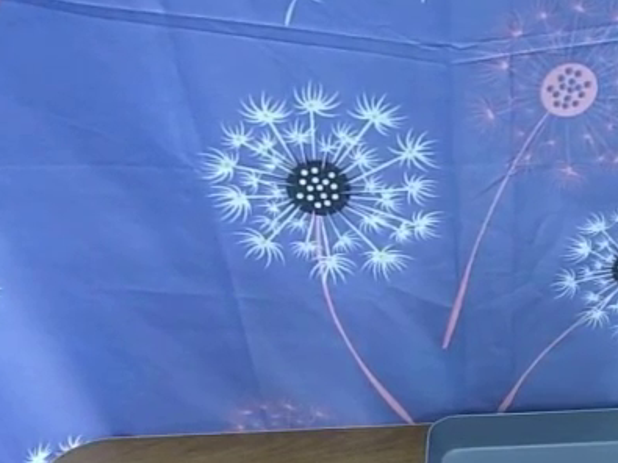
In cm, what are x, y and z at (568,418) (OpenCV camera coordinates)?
(25.5, 20.5, 68.0)

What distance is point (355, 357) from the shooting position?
68.1cm

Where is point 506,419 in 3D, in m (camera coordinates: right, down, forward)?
(0.193, 0.207, 0.694)

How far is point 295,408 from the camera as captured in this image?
731 millimetres

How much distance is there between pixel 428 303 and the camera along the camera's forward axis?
0.642m

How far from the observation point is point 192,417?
763 millimetres

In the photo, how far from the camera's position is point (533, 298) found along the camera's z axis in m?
0.625

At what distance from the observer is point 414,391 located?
691 millimetres

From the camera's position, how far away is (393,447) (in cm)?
69.8

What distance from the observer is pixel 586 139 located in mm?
551

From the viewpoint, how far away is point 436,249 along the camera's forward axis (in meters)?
0.616

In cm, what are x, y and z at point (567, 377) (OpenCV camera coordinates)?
(24.7, 15.4, 66.5)

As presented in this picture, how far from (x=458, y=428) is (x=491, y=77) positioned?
37.4 cm
